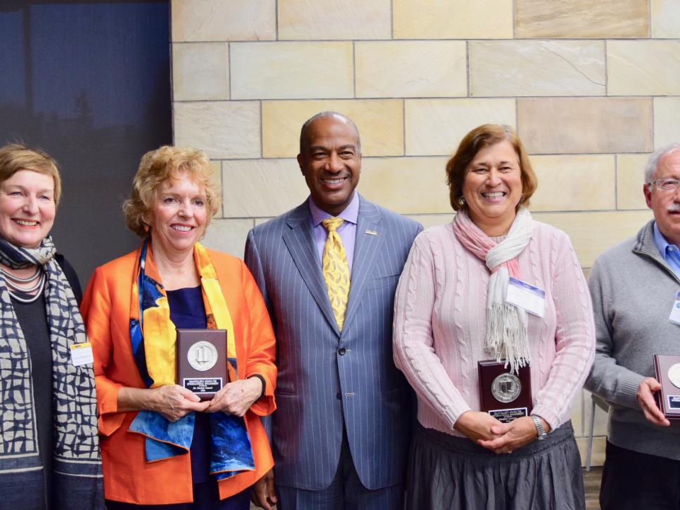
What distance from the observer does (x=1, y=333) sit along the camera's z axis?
207cm

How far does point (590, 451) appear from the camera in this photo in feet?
15.0

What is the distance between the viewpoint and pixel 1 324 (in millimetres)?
2074

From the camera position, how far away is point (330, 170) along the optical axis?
2.61 meters

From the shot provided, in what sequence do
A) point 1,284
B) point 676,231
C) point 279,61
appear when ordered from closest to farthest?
1. point 1,284
2. point 676,231
3. point 279,61

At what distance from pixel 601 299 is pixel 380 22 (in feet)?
8.39

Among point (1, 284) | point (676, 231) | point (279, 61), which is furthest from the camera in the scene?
point (279, 61)

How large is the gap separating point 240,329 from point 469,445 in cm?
84

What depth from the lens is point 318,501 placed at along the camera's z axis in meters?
2.50

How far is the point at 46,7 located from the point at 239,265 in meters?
3.54

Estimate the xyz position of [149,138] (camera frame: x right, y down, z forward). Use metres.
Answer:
(-1.36, -0.83, 5.10)

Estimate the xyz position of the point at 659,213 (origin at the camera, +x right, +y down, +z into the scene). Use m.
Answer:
(1.14, -0.15, 2.56)

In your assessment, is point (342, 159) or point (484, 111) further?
point (484, 111)

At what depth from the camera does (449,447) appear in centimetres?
232

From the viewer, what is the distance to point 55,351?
2.17m

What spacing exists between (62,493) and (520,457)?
142 cm

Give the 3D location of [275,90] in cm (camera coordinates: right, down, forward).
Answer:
(-40, -102, 442)

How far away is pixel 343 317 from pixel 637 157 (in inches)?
117

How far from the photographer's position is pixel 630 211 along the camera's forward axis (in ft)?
15.3

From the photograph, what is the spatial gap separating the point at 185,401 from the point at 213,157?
8.21 feet

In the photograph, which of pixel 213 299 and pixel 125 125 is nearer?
pixel 213 299

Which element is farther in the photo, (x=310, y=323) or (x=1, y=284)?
(x=310, y=323)

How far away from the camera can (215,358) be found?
2220 millimetres
